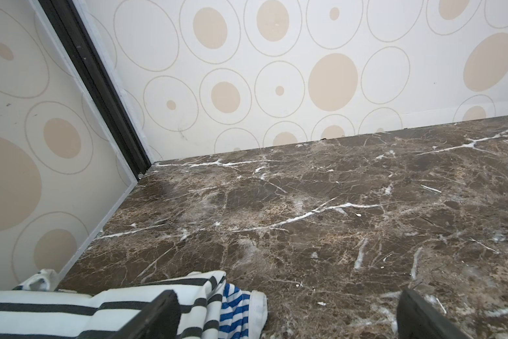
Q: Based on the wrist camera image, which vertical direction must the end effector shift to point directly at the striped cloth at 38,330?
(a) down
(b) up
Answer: a
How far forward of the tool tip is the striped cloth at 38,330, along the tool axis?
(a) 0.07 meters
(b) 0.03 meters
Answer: b
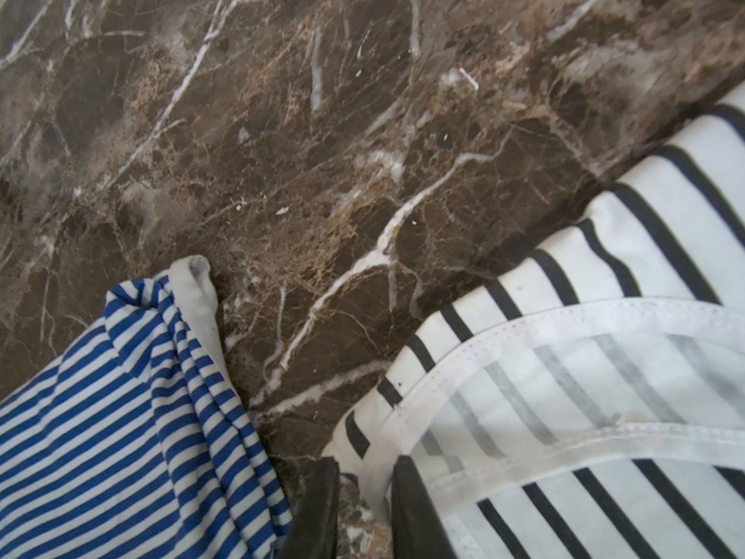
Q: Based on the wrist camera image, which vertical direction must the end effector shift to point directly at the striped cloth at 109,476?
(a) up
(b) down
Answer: b
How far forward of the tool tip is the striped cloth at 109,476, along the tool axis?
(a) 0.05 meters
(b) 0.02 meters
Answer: a
